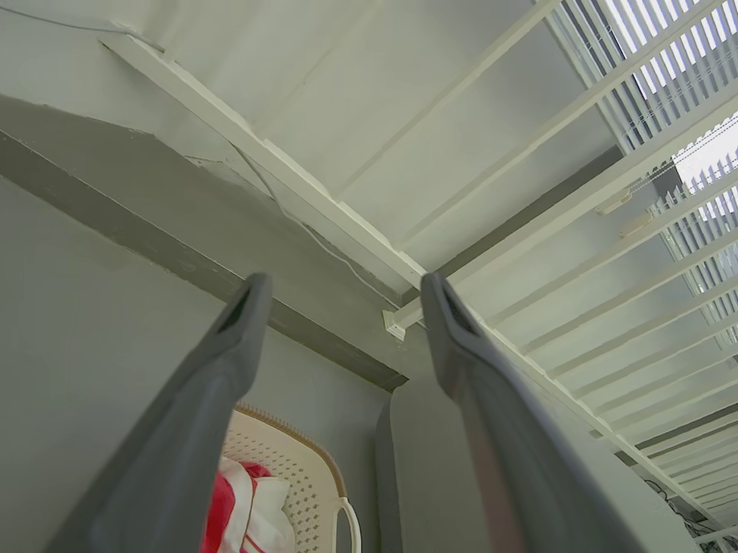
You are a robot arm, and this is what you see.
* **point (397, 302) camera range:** 1.125 metres
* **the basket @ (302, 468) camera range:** 0.528 metres
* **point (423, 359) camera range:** 1.079 metres
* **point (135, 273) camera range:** 0.592 metres
